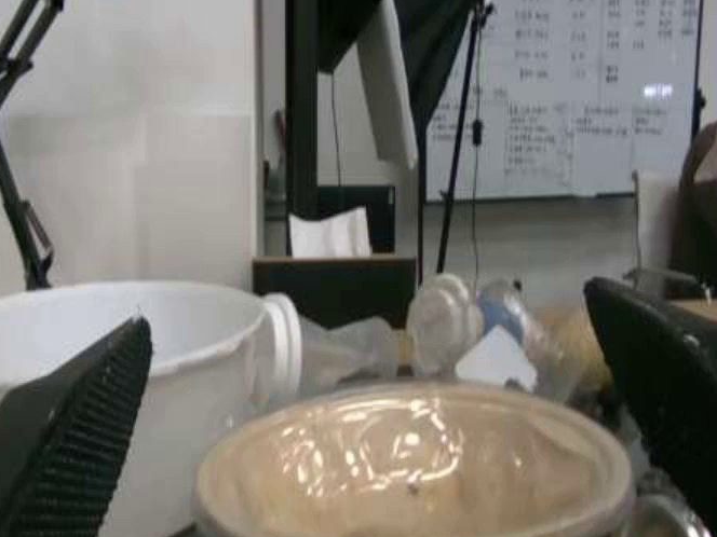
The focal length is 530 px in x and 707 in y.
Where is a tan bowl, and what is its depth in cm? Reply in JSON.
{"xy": [413, 513], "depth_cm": 28.6}
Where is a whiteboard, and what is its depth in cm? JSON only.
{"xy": [589, 46], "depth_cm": 256.9}
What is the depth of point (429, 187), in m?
2.612
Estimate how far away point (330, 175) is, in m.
2.730
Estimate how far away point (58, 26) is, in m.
0.733
